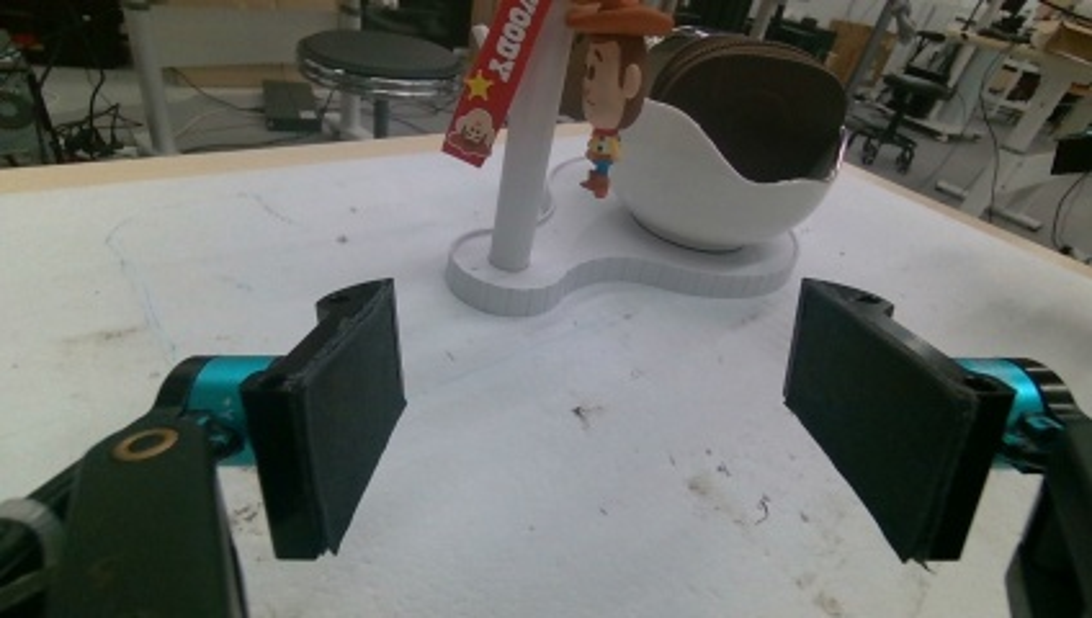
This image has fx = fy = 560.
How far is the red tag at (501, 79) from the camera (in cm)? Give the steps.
True size ≈ 1.8 cm
Edge pixels: (471, 67), (518, 86)
Size in pixels = √((518 − 471)² + (86 − 67)²) = 51 px
Depth = focal length × true size ÷ size in pixels = 560 × 1.8 ÷ 51 = 19.8 cm
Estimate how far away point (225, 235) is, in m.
0.268
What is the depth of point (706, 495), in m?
0.195
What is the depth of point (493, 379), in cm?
22.2
